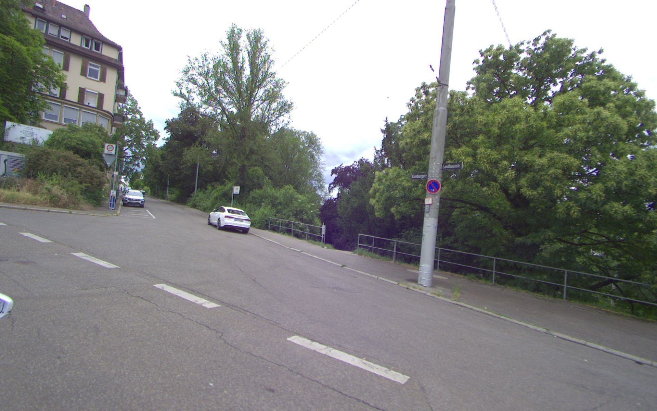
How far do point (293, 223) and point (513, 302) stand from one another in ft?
45.5

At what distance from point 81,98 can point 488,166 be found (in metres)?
46.8

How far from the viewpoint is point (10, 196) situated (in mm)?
16424

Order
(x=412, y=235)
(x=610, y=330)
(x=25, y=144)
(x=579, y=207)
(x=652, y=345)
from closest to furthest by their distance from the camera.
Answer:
(x=652, y=345), (x=610, y=330), (x=579, y=207), (x=412, y=235), (x=25, y=144)

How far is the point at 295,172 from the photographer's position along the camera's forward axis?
3842cm

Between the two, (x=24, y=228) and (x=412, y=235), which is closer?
(x=24, y=228)

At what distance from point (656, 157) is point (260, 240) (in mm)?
15468

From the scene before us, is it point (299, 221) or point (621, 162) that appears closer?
point (621, 162)

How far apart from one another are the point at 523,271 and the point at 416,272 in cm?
426

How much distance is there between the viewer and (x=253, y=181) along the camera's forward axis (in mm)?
34959

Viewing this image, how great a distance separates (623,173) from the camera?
8.08 meters

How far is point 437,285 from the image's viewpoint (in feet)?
34.1

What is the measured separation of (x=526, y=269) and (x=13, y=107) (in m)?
37.1

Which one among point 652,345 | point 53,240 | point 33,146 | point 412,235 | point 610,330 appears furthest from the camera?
point 33,146

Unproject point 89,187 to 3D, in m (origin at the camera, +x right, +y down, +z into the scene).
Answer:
(-15.31, -1.65, 21.53)

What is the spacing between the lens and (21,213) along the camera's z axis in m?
13.8

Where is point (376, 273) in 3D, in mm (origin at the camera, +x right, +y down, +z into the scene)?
(1584, 1927, 11513)

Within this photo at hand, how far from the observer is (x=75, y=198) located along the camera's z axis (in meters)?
18.6

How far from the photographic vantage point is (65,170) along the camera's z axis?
20.2m

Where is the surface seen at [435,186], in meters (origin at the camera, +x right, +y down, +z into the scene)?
(3.15, -0.81, 10.08)

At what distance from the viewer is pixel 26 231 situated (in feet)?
31.3

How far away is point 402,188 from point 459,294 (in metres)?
4.75
